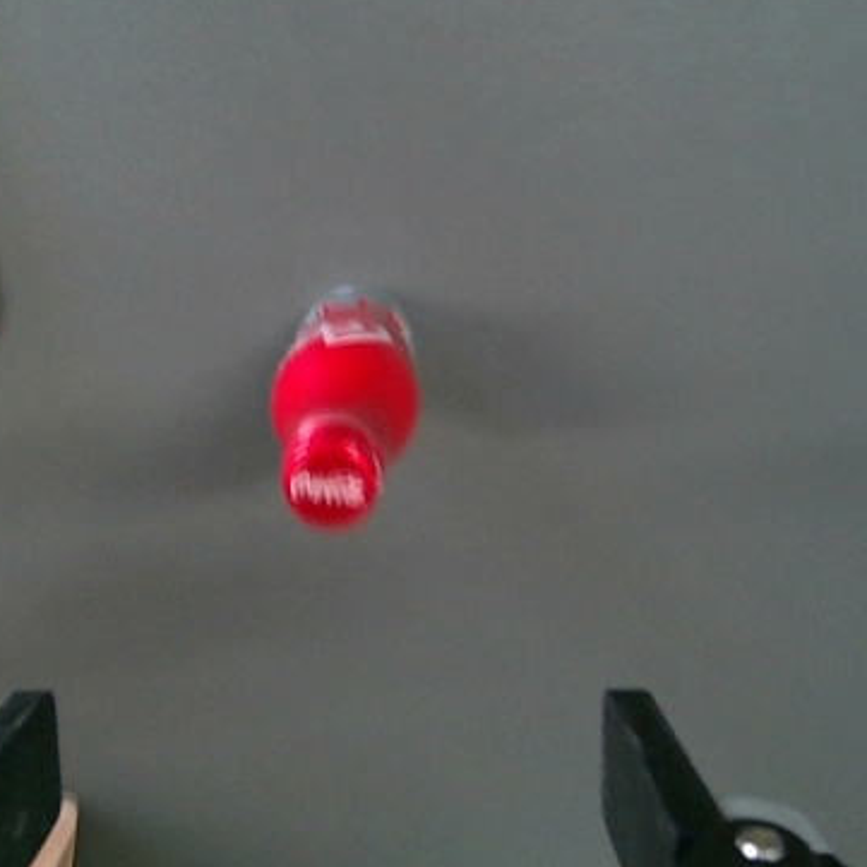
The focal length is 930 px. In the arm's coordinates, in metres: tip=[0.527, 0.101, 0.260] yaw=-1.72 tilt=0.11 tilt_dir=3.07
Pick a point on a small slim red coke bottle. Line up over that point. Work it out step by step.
Small slim red coke bottle: at (344, 390)
Where the gripper would land: (342, 474)
Error right in the picture ≈ 0.000 m
Error up in the picture ≈ 0.014 m
Picture right, in the arm's axes = (cos(yaw), sin(yaw)) = (cos(-1.72), sin(-1.72)) = (-0.149, -0.989)
Picture up, in the arm's axes = (-sin(yaw), cos(yaw)) = (0.989, -0.149)
Move = error right · picture right + error up · picture up = 0.000 · (-0.149, -0.989) + 0.014 · (0.989, -0.149) = (0.014, -0.002) m
Target = tip + move = (0.527, 0.101) + (0.014, -0.002) = (0.541, 0.099) m
Length of the move = √(0.014² + (-0.002)²) = 0.014 m
Lined up before the move (within 0.02 m)? 0.014 < 0.02, so yes
